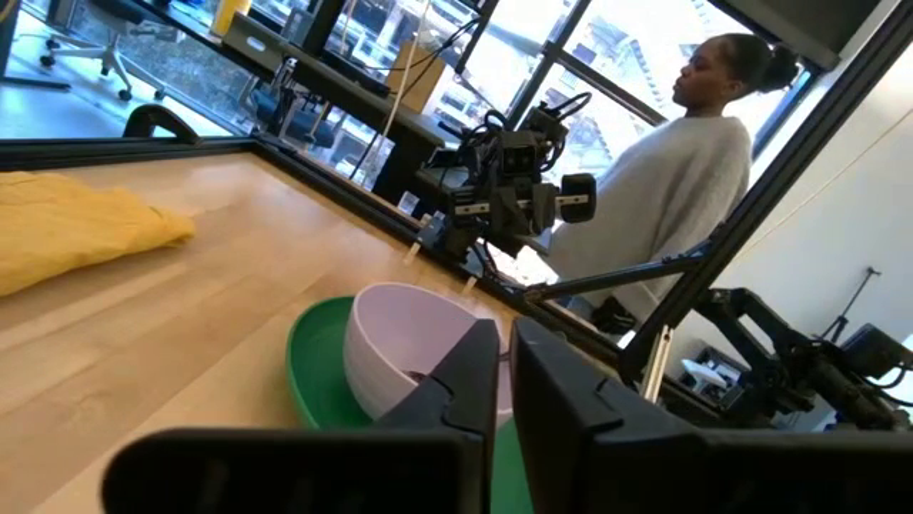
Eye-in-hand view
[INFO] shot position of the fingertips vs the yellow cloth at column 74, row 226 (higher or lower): lower
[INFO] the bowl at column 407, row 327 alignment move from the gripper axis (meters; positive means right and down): [-0.059, 0.141]
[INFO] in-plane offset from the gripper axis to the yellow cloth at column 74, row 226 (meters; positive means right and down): [-0.295, 0.035]
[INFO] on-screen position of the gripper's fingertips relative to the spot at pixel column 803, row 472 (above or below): above
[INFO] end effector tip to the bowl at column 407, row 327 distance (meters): 0.311
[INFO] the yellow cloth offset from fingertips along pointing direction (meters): 0.227
